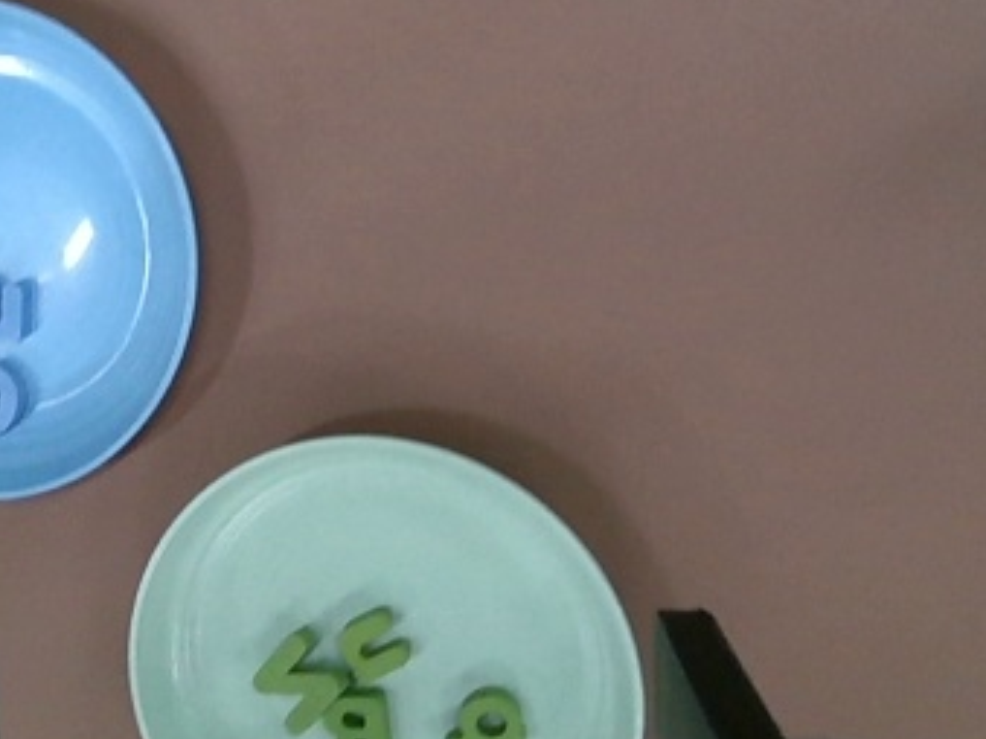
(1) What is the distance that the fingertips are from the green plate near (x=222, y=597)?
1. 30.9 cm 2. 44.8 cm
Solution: 1
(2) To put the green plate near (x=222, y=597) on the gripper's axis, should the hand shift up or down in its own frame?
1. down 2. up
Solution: 1
